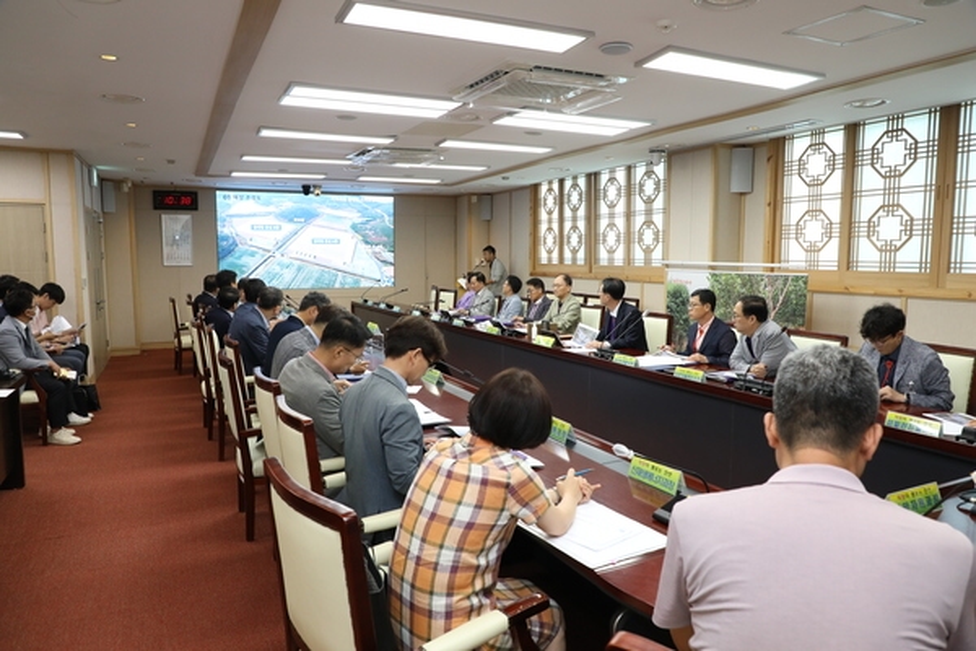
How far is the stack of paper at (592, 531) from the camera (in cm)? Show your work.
Edges: (518, 523), (666, 541)
Actual span ≈ 35.9 cm
Span in the image = √((666 - 518)² + (541 - 523)²) = 149 px
Focal length ≈ 630 px
Depth = focal length × actual span / span in the image = 630 × 35.9 / 149 = 151.8 cm
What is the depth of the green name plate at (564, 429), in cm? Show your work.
Edges: (562, 419), (562, 445)
Actual span ≈ 9.3 cm
Span in the image = 445 - 419 = 26 px
Depth = focal length × actual span / span in the image = 630 × 9.3 / 26 = 225.3 cm
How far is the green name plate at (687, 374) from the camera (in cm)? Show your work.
Edges: (673, 370), (705, 377)
Actual span ≈ 17.1 cm
Span in the image = √((705 - 673)² + (377 - 370)²) = 33 px
Depth = focal length × actual span / span in the image = 630 × 17.1 / 33 = 326.5 cm
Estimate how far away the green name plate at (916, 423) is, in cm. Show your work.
Edges: (885, 417), (941, 430)
Actual span ≈ 20.9 cm
Span in the image = √((941 - 885)² + (430 - 417)²) = 57 px
Depth = focal length × actual span / span in the image = 630 × 20.9 / 57 = 231.0 cm
